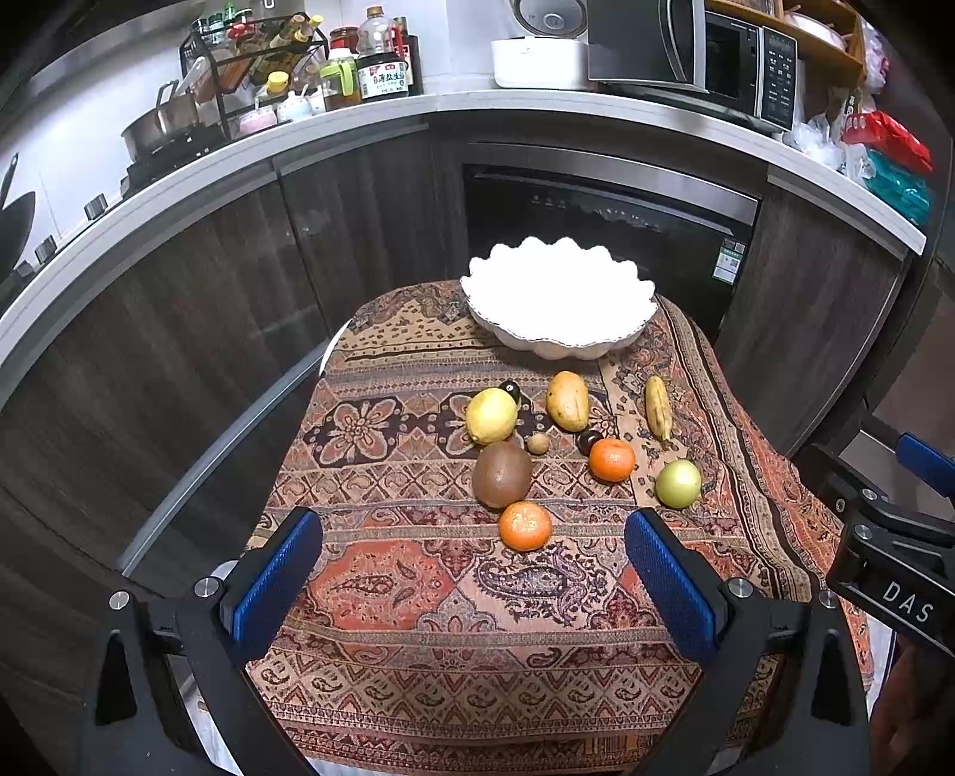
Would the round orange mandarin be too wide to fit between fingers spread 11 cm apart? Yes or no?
no
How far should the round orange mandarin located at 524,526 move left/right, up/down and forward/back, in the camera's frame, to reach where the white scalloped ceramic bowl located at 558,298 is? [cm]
10 cm right / 28 cm up / 27 cm forward
